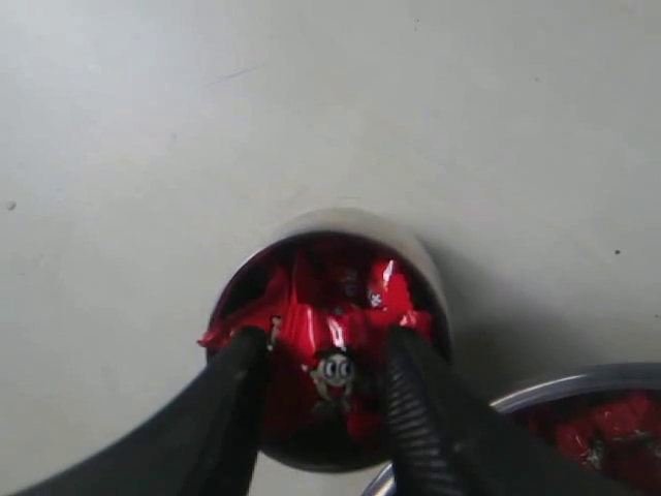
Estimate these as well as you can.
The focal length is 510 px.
(1) What's the distance from my viewpoint to the spot at pixel (118, 330) (m)?
Solution: 0.226m
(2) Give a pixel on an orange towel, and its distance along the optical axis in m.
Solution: I can't find the orange towel in this picture.
(3) Give the pixel coordinates of any red candies.
Solution: (331, 373)
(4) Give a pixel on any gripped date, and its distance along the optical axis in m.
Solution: No gripped date in view, so I can't say.
(5) is the camera less than 0.13m away from the spot at pixel (97, 116)
Write 1 for yes and 0 for no.
Solution: 0
